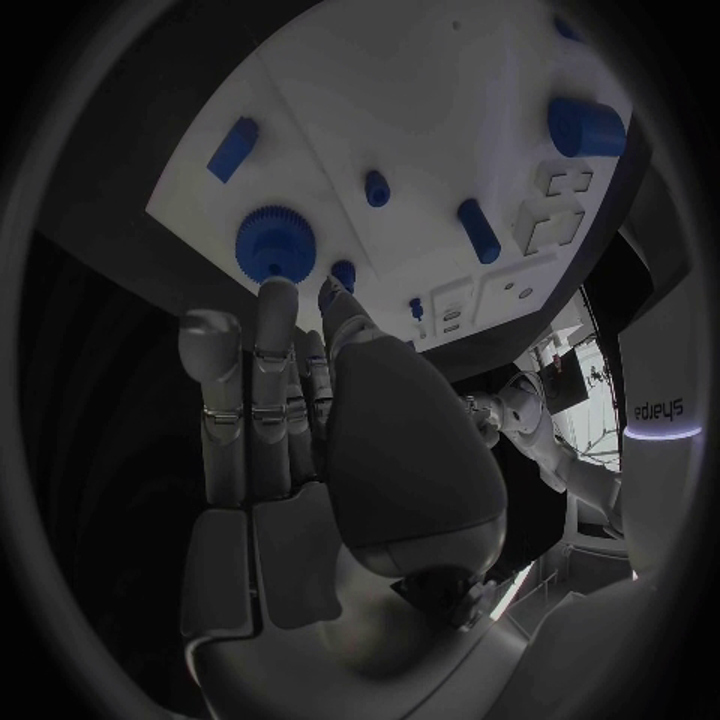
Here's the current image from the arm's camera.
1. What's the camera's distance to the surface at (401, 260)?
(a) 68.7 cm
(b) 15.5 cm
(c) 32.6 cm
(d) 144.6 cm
(b)
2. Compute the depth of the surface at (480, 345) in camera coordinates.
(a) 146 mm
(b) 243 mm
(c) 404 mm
(c)
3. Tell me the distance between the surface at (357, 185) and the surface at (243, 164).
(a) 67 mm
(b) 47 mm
(a)
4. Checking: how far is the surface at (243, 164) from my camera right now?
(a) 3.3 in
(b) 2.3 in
(a)
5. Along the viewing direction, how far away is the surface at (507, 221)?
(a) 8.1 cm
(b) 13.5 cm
(b)
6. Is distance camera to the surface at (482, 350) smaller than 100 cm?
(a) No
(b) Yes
(b)
